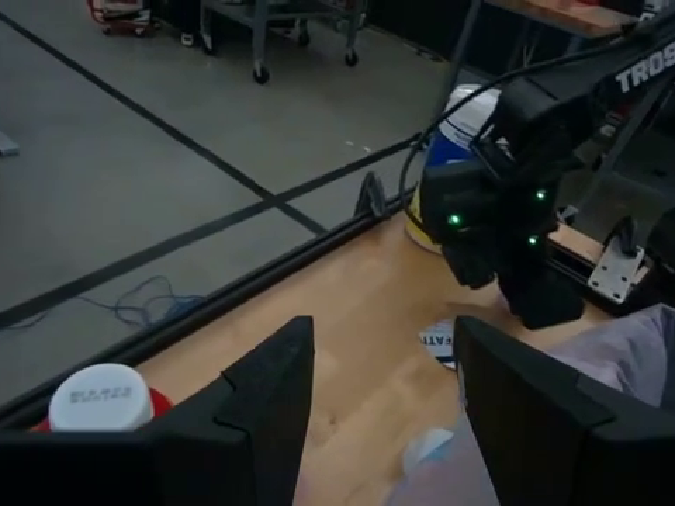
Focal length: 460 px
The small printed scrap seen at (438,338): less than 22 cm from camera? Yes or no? no
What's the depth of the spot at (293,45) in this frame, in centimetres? 421.9 cm
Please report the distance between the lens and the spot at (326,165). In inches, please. 103.5 in
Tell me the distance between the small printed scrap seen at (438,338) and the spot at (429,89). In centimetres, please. 397.6 cm
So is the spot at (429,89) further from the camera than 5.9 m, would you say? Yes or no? no
